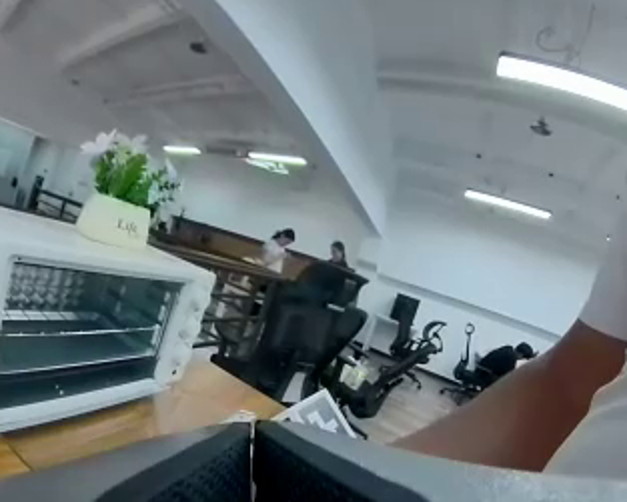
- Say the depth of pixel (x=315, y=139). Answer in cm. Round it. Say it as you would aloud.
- Two hundred fifty-two centimetres
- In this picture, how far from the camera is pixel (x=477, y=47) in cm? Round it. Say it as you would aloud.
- Two hundred fifty-eight centimetres
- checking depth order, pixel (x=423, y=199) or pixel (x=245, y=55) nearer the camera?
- Pixel (x=245, y=55)
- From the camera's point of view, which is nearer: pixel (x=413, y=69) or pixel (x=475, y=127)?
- Pixel (x=413, y=69)
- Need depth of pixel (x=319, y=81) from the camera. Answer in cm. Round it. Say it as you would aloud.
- Two hundred twenty-eight centimetres
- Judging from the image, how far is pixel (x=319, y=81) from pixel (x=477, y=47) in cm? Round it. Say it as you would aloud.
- One hundred seventy-two centimetres
